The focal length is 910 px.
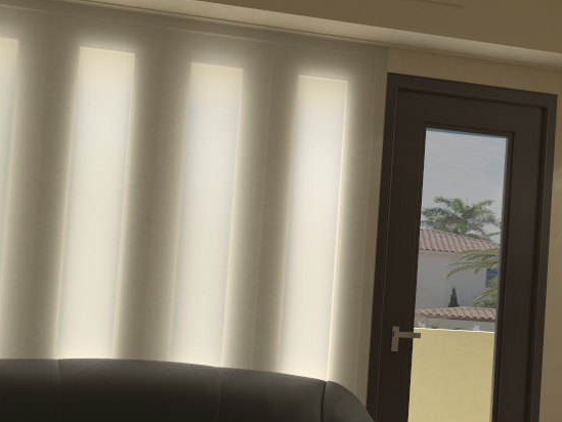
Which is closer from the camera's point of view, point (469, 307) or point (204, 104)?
point (204, 104)

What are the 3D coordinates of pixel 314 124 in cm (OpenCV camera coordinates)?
(17, -44, 466)

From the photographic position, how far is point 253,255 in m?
4.53

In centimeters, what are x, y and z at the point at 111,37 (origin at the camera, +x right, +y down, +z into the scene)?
(-82, -84, 439)

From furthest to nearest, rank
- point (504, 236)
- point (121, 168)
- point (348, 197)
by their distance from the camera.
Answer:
point (504, 236) → point (348, 197) → point (121, 168)

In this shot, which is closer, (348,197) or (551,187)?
(348,197)

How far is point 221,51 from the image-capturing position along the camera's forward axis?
4547mm

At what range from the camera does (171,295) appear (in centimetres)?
439

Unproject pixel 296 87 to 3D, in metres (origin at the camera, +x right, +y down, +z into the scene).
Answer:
(0.08, -0.62, 4.65)

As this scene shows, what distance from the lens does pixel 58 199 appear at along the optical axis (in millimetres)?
4269

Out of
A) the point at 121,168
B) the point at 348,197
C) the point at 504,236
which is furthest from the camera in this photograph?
the point at 504,236

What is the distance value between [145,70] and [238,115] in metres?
0.50

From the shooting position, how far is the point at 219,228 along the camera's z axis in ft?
14.7

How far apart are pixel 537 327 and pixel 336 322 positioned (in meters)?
1.17

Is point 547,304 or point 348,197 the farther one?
point 547,304

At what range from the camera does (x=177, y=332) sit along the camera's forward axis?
4393 millimetres

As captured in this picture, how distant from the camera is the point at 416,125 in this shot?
4873 mm

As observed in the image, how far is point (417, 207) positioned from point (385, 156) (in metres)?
0.32

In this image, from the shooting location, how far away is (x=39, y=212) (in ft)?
13.9

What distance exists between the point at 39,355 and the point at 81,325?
0.24 metres

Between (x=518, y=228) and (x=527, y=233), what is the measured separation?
6 centimetres

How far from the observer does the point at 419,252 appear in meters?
4.87

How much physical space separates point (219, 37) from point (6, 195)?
1.30 meters
